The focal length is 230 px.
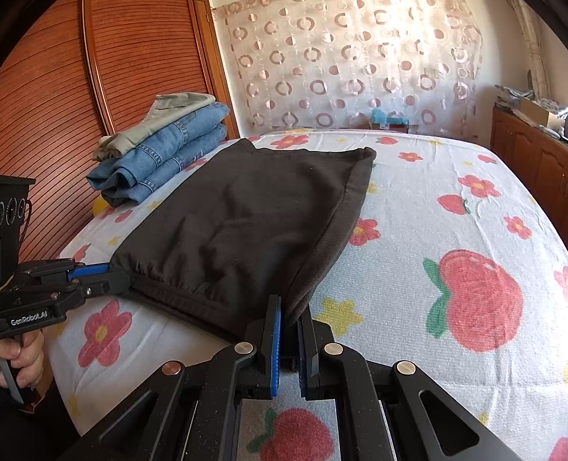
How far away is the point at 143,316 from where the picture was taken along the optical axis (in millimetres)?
141

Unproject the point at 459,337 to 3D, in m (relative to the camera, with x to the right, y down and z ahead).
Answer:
(0.092, 0.054, 0.090)

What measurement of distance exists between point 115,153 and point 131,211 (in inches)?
3.77

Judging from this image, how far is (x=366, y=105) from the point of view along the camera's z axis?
1.652 meters

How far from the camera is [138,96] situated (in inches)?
28.90

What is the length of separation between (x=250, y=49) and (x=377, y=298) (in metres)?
2.257

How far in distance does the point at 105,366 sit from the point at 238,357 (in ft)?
0.394

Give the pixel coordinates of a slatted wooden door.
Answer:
(99,79)

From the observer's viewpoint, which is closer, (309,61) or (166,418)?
(166,418)

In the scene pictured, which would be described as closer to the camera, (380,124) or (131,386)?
(131,386)

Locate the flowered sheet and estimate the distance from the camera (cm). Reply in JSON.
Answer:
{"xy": [461, 220], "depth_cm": 16.0}

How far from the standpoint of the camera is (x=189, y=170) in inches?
14.10

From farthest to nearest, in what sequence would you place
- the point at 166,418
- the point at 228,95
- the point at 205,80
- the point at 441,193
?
the point at 228,95 > the point at 205,80 > the point at 441,193 > the point at 166,418

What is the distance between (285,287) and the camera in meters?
0.141

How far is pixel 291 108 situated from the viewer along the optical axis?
1912mm

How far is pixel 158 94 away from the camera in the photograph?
827mm

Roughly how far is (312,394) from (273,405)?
0.124 ft

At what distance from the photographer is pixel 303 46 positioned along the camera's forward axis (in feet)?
4.923

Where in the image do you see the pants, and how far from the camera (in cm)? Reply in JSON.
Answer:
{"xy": [244, 220], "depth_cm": 20.6}

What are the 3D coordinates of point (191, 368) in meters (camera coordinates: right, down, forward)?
(-0.034, 0.049, 0.072)
